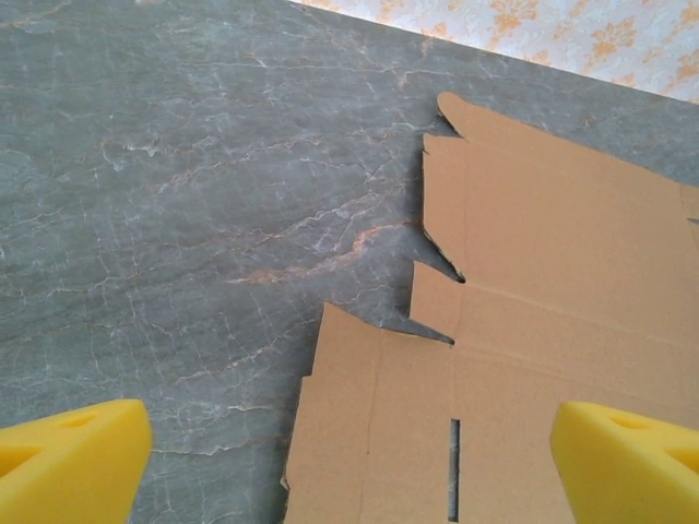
* **farther from lens, pixel (191, 165) or pixel (404, 110):** pixel (404, 110)
* **measured depth of pixel (36, 480):** 0.063 m
* **farther one between pixel (336, 140) and pixel (557, 119):** pixel (557, 119)
* **pixel (130, 87) camera distance:** 0.325 m
* **pixel (400, 353) z distance from camera:** 0.289 m
* **3D distance between pixel (36, 480) and pixel (400, 353):** 0.243 m
* **estimated 3D distance, pixel (404, 110) to pixel (336, 140):** 0.086 m
